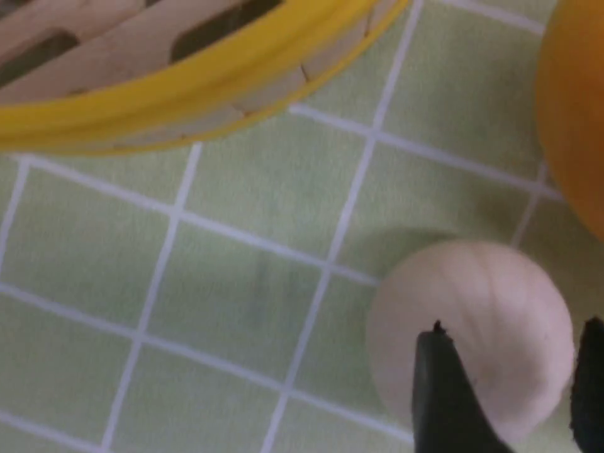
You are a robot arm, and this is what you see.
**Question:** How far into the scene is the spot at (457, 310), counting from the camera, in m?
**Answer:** 0.143 meters, roughly.

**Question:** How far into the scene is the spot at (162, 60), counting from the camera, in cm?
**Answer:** About 14.4 centimeters from the camera.

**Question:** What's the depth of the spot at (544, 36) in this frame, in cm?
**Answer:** About 14.3 centimeters from the camera.

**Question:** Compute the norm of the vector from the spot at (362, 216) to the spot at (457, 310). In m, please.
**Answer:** They're about 0.045 meters apart.

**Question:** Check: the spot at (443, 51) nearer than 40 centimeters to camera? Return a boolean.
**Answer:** True

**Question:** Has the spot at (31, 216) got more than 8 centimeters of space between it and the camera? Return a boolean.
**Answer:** True

